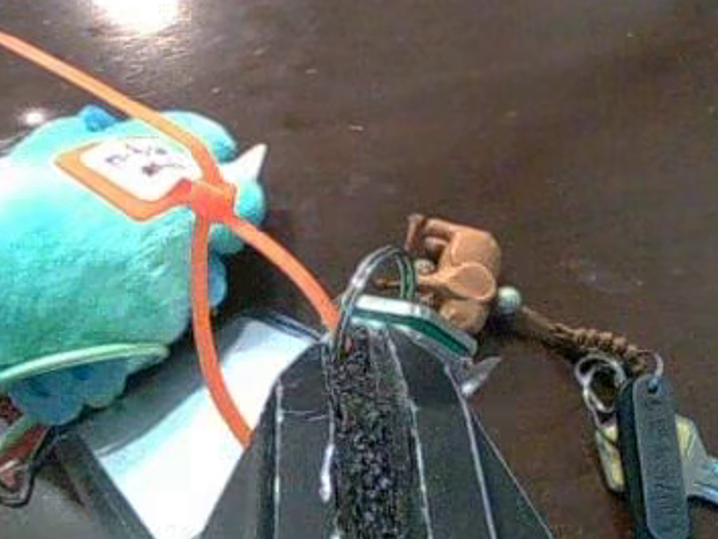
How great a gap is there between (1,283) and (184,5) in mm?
151

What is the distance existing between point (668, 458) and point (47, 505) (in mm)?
138

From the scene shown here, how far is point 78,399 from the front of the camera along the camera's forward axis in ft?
0.610

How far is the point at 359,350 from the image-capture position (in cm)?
10.2

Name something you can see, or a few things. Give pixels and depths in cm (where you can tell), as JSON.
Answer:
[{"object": "metal key ring", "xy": [389, 285]}, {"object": "brown animal charm", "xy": [460, 265], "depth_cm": 21.0}, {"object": "teal plush keychain", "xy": [64, 255], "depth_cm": 17.2}]

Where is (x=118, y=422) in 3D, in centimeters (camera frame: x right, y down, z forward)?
(-5.8, 3.7, 19.6)

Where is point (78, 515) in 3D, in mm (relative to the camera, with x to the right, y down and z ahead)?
(-64, 56, 183)

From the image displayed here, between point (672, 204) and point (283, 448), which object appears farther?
point (672, 204)

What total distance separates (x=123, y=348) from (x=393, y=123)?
4.39 inches

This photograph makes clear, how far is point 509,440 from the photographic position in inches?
7.85

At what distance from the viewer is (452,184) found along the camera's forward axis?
0.238 metres

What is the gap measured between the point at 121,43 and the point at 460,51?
112 millimetres

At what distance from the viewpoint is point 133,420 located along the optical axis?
7.73 inches

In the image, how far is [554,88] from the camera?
0.258 m

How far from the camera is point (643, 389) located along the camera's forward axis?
0.633 feet

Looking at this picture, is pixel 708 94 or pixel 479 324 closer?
pixel 479 324

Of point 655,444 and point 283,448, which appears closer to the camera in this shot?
point 283,448

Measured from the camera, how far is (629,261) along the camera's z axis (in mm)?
223
